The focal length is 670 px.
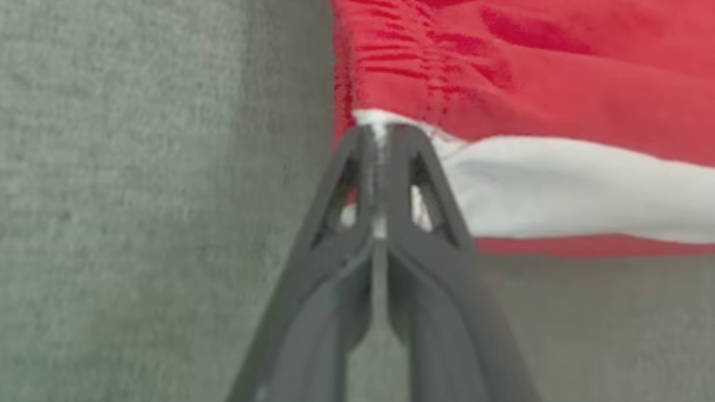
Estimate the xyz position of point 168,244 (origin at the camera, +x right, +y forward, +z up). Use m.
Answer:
(-0.033, 0.119, -0.007)

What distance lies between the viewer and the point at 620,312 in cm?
17.6

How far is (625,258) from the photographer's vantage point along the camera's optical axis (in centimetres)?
18.1

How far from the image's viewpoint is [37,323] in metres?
0.107

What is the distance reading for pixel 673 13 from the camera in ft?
0.683

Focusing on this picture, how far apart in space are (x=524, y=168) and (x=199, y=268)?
63 millimetres

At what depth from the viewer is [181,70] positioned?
0.125 m

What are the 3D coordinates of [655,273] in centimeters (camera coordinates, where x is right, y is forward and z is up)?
(8.3, 18.6, -2.0)

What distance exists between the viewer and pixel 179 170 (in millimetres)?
122

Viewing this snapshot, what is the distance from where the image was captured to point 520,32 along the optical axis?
16.9cm

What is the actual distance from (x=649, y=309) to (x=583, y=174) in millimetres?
73

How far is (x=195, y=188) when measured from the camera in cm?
12.3

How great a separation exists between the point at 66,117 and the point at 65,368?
0.041m

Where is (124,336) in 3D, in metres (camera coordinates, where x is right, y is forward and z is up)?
(-0.038, 0.113, -0.022)

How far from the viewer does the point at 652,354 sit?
0.179 metres

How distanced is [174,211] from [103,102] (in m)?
0.023

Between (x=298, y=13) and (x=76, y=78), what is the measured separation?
4.9cm
